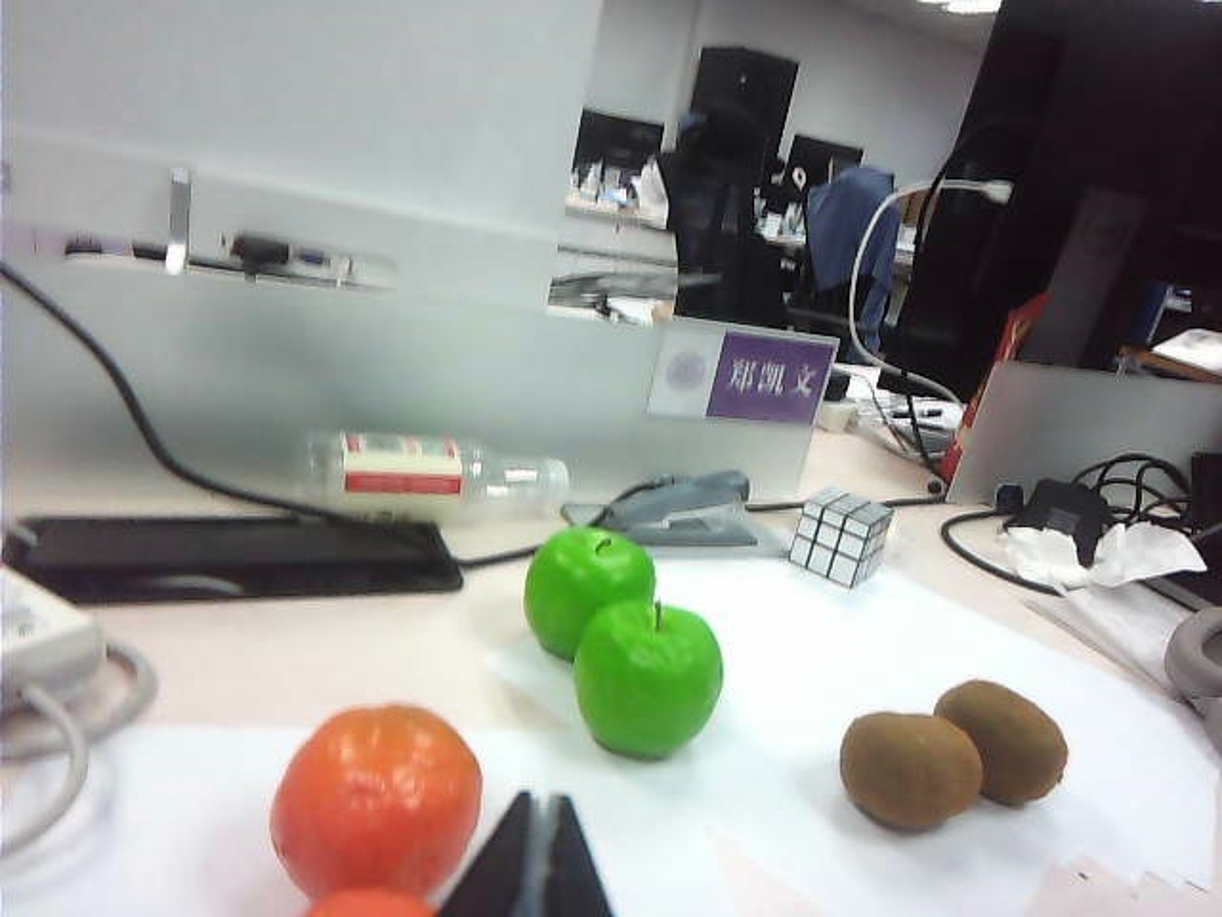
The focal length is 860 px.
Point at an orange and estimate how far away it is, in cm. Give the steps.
Position in the image: (377, 799)
Endpoints: (273, 802), (480, 802)
Span in pixels = 480 - 273 = 207 px
Physical span ≈ 7.5 cm
Distance = focal length * physical span / span in pixels = 860 * 7.5 / 207 = 31.2 cm
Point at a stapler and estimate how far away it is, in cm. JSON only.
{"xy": [688, 507], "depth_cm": 70.1}
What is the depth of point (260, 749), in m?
0.410
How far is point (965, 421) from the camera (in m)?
0.983
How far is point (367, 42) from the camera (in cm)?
70.5
